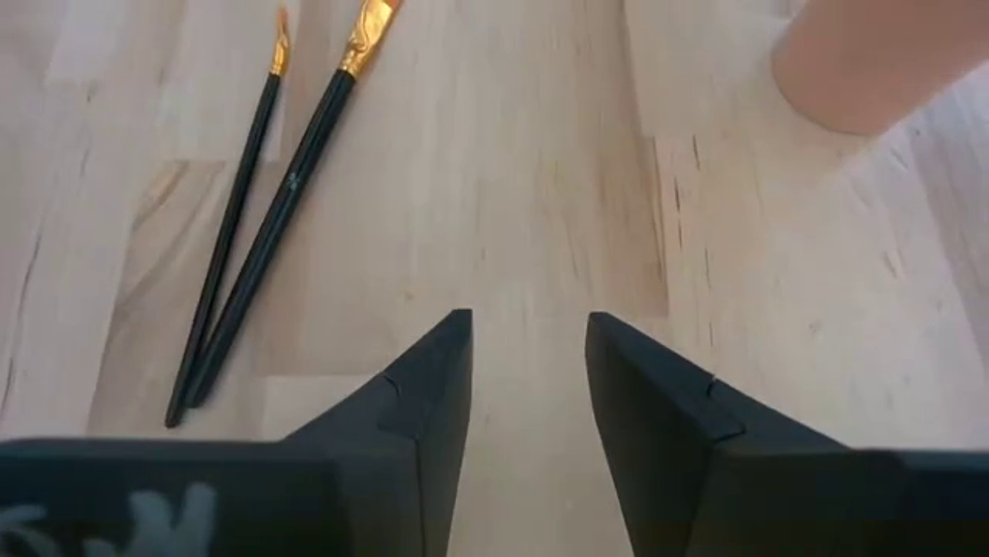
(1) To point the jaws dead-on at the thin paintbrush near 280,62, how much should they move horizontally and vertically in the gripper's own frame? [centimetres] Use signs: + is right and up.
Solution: [-9.4, 6.7]
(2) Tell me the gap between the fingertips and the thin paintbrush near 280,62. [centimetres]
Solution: 16.6
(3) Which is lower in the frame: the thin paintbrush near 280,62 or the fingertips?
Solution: the fingertips
